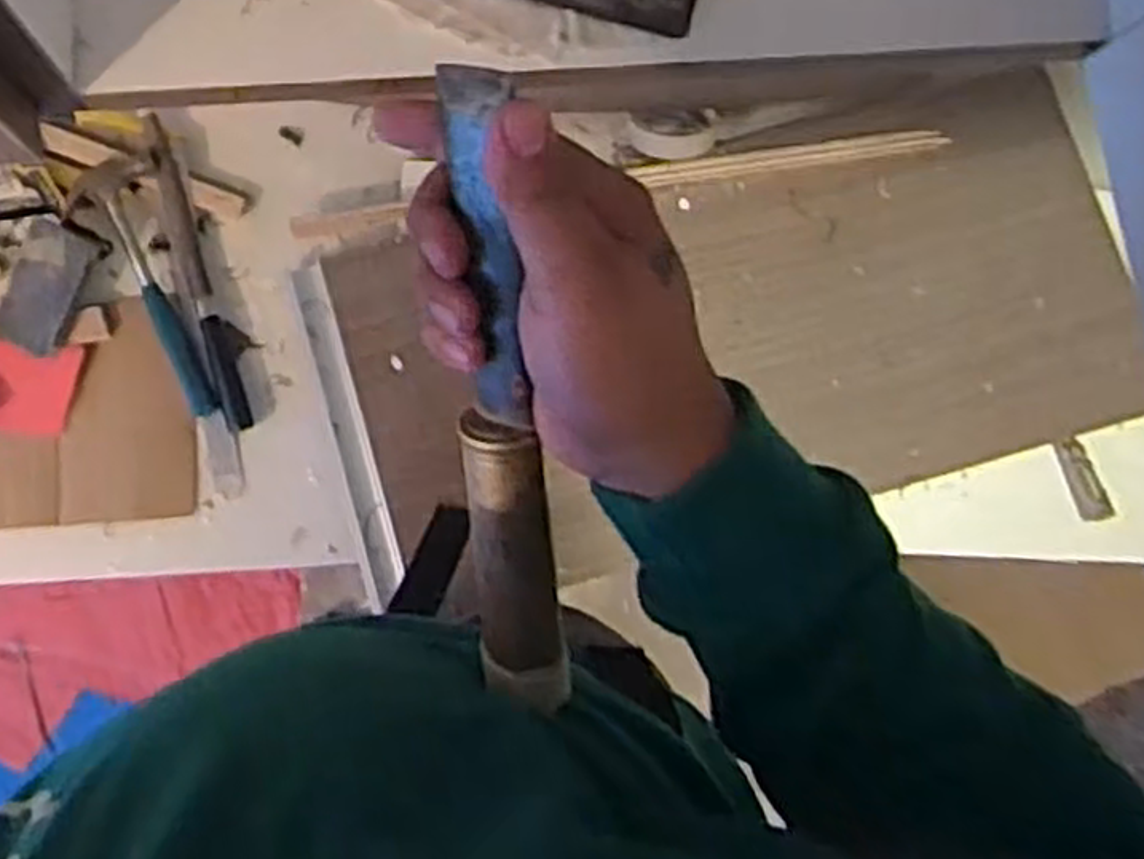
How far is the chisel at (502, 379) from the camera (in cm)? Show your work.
Endpoints: (465, 69), (530, 701)
Real size ≈ 22.2 cm
Size in pixels = sqrt((530 - 465)^2 + (701 - 69)^2) = 635 px
Focal length ≈ 1160 px
Distance from the camera = focal length * real size / size in pixels = 1160 * 22.2 / 635 = 40.6 cm
